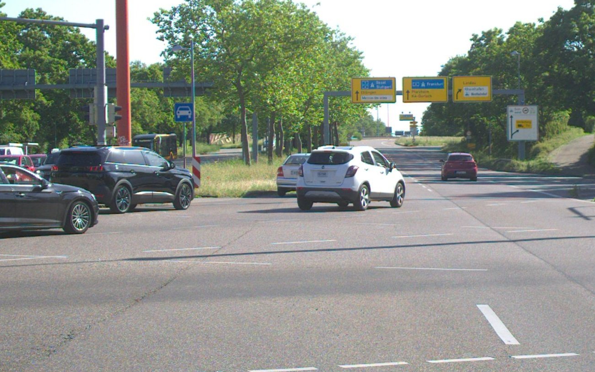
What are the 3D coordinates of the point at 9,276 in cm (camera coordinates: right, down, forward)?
(-349, 109, 1914)

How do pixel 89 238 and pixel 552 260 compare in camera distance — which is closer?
pixel 552 260

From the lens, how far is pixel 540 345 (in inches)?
495

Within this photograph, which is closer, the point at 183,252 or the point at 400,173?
the point at 183,252

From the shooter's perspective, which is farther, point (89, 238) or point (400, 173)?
point (400, 173)

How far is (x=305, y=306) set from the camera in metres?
15.4

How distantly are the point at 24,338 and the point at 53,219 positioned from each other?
49.3ft

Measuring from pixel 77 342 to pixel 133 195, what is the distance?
83.5 feet

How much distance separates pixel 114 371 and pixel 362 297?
561 centimetres

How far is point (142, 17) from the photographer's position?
158 feet

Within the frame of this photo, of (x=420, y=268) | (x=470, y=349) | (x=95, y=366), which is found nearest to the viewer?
(x=95, y=366)

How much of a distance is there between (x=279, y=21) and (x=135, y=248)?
5626 centimetres

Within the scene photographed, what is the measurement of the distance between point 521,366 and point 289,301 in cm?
479

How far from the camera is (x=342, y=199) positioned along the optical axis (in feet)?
129

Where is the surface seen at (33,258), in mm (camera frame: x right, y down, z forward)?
(-3672, 1001, 21987)

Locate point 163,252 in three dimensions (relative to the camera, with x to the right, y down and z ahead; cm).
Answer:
(-197, 98, 2324)

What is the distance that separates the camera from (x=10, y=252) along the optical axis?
76.9ft

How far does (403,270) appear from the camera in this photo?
19.9 meters

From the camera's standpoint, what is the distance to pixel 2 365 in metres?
11.5

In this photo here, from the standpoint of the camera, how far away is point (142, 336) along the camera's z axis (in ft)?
42.7

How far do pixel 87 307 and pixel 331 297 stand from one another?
103 inches

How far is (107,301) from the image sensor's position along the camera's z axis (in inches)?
628

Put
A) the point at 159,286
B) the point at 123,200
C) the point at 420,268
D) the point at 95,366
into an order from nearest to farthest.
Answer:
the point at 95,366
the point at 159,286
the point at 420,268
the point at 123,200
